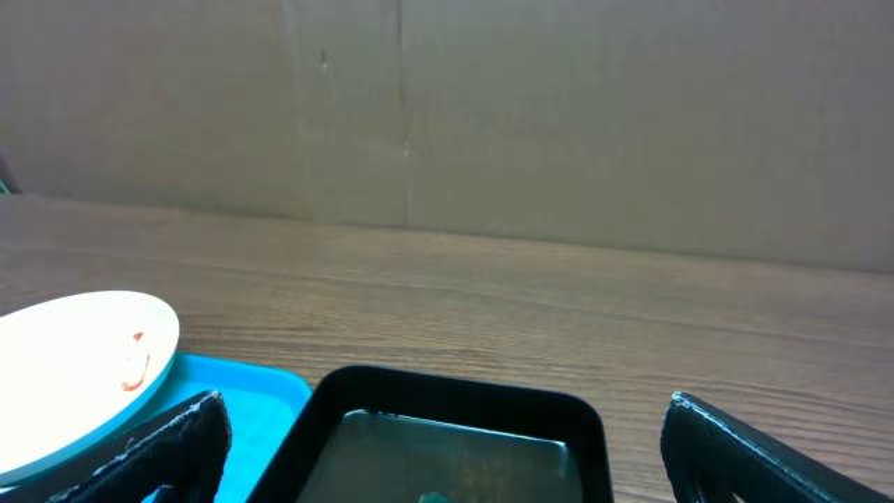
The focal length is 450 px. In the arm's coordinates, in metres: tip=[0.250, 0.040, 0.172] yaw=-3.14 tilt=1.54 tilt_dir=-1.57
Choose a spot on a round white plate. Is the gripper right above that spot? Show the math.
Round white plate: at (88, 344)
Where the gripper would land: below the image
Gap right in the image ≈ -0.300 m
Gap up in the image ≈ 0.233 m
Image right, in the arm's axes = (cos(yaw), sin(yaw)) = (cos(-3.14), sin(-3.14)) = (-1.000, -0.002)
Image up, in the arm's axes = (-sin(yaw), cos(yaw)) = (0.002, -1.000)
Move = gap right × image right + gap up × image up = -0.300 × (-1.000, -0.002) + 0.233 × (0.002, -1.000) = (0.300, -0.232) m
Goal = tip + move = (0.250, 0.040) + (0.300, -0.232) = (0.550, -0.192) m
Length of the move = √(0.300² + (-0.232)²) = 0.379 m
Lined up (within 0.02 m)? 0.379 ≥ 0.02, so no
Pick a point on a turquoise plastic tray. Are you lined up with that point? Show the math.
Turquoise plastic tray: at (266, 393)
Where the gripper would land: below the image
Gap right in the image ≈ -0.136 m
Gap up in the image ≈ 0.194 m
Image right, in the arm's axes = (cos(yaw), sin(yaw)) = (cos(-3.14), sin(-3.14)) = (-1.000, -0.002)
Image up, in the arm's axes = (-sin(yaw), cos(yaw)) = (0.002, -1.000)
Move = gap right × image right + gap up × image up = -0.136 × (-1.000, -0.002) + 0.194 × (0.002, -1.000) = (0.136, -0.194) m
Goal = tip + move = (0.250, 0.040) + (0.136, -0.194) = (0.386, -0.154) m
Length of the move = √(0.136² + (-0.194)²) = 0.237 m
Lined up (within 0.02 m)? 0.237 ≥ 0.02, so no
